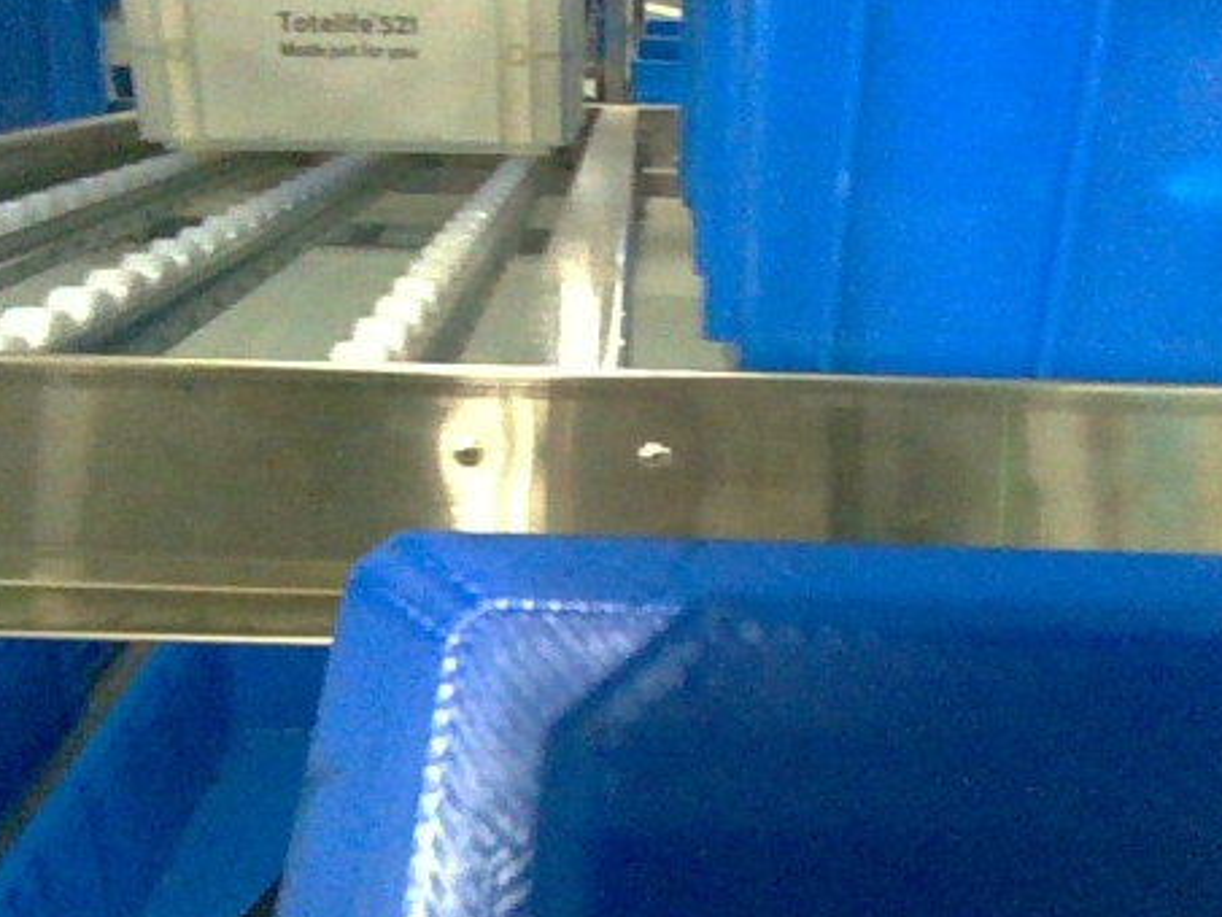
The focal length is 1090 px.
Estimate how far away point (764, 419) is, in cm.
31.4
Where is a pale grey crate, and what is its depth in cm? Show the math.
Location: (357, 9)
Opposite edges: (122, 5), (581, 15)
Apparent size = √((581 - 122)² + (15 - 5)²) = 459 px
Real size ≈ 37.6 cm
Distance from the camera = focal length × real size / apparent size = 1090 × 37.6 / 459 = 89.3 cm
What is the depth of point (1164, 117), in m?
0.299
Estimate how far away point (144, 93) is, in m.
0.915
